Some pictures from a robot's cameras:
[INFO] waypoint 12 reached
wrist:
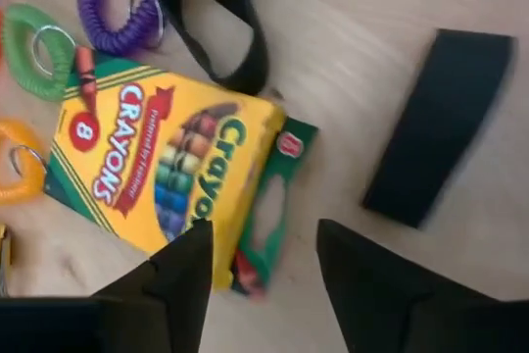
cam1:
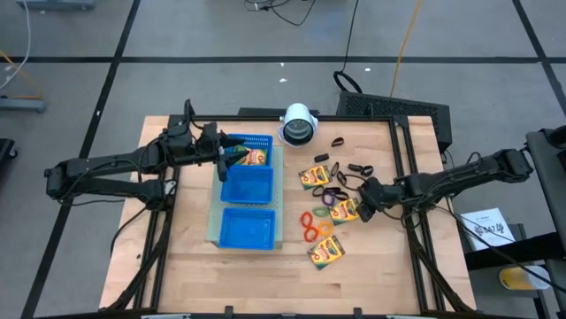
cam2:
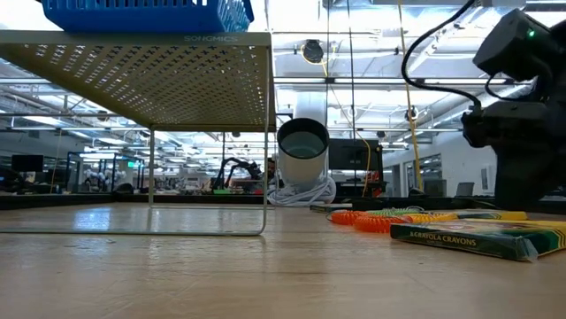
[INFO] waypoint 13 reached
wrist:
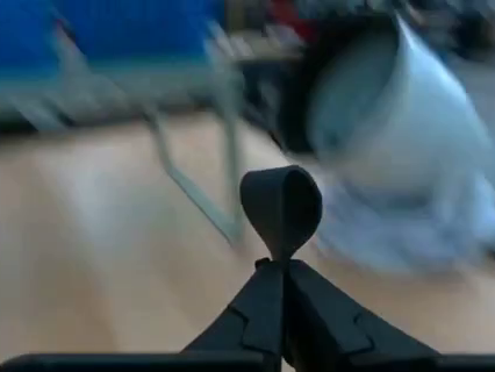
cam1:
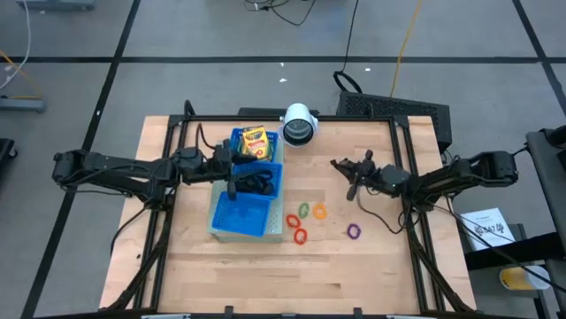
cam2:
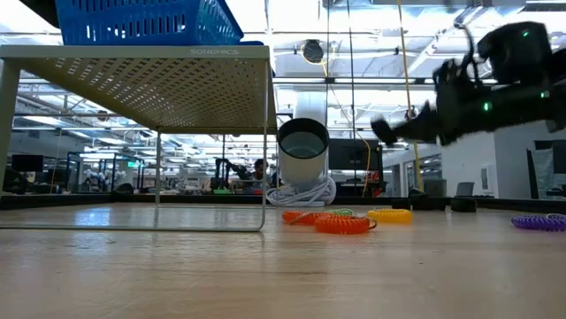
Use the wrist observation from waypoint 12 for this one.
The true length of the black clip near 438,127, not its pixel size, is 6.2 cm.
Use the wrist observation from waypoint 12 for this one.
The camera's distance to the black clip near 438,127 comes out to 9.7 cm.
